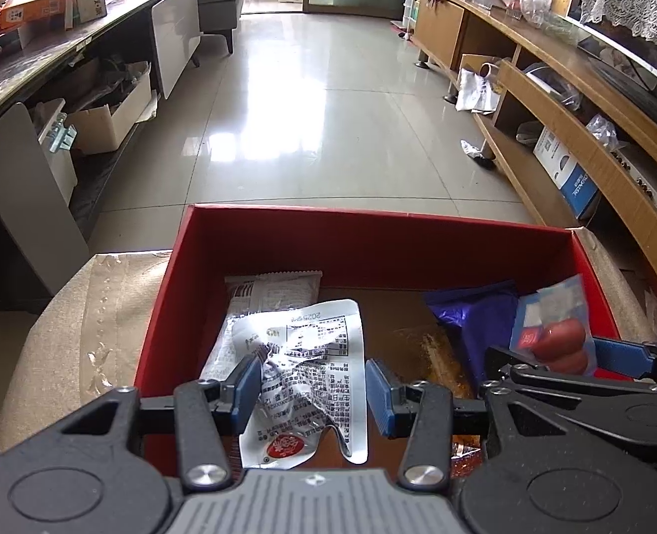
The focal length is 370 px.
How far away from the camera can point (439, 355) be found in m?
0.207

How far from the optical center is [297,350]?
150 millimetres

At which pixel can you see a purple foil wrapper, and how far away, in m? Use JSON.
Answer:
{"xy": [469, 312], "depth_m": 0.204}

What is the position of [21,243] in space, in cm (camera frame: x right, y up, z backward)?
(-33.4, 2.9, -30.1)

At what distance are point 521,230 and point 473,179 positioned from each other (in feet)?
2.268

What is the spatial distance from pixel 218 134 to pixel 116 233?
0.398 metres

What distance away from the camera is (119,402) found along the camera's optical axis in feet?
0.256

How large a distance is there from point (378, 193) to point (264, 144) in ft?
1.039

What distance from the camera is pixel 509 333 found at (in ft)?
0.667

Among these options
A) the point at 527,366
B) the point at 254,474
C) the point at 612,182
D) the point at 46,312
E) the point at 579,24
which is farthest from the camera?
the point at 579,24

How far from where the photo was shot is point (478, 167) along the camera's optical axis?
901 mm

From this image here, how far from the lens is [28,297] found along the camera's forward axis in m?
0.365

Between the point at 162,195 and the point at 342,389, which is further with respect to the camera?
the point at 162,195

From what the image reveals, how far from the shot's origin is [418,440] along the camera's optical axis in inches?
2.87

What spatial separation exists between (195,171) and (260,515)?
32.82 inches

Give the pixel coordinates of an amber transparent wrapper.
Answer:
(430,356)

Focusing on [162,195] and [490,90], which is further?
[490,90]

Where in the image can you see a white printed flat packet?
[262,301]

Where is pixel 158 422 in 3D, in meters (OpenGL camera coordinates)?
(-0.046, -0.042, -0.086)

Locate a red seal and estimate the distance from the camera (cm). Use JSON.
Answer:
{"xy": [286, 446], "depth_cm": 14.0}

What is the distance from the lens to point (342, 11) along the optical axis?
2.049 metres
